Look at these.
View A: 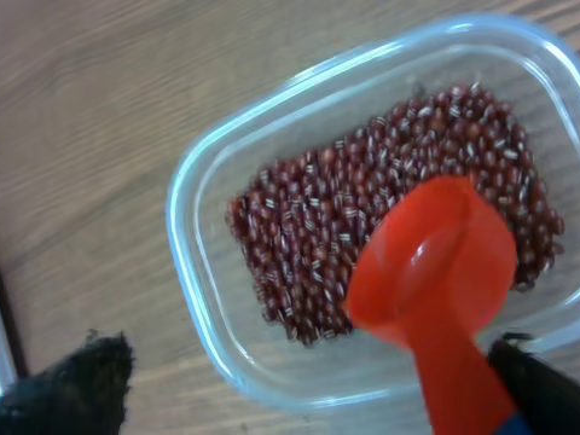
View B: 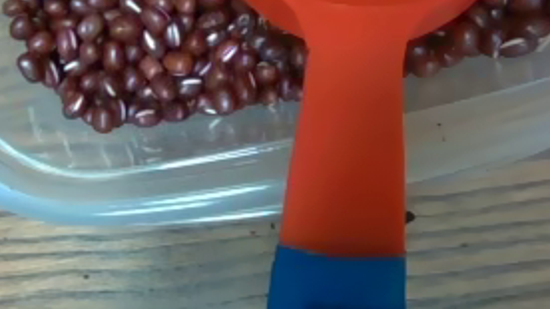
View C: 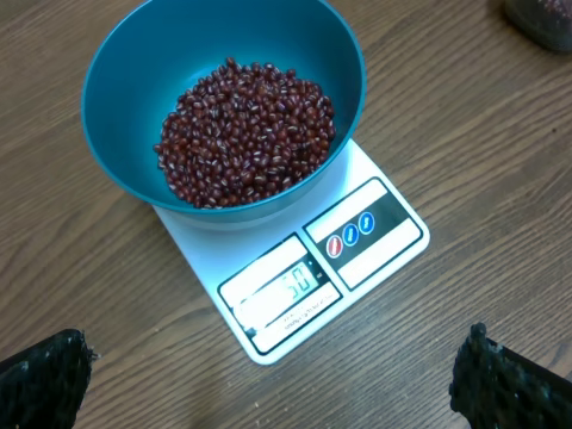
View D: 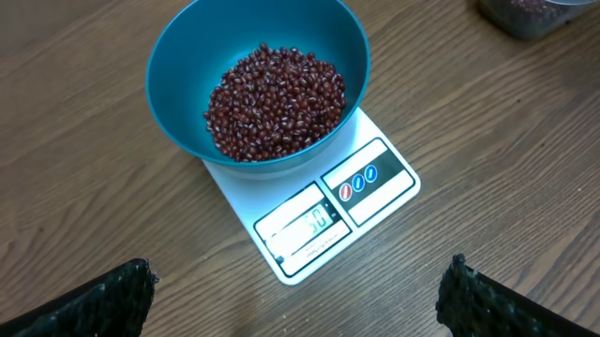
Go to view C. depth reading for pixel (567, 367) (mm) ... 253
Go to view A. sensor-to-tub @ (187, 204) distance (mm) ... 160
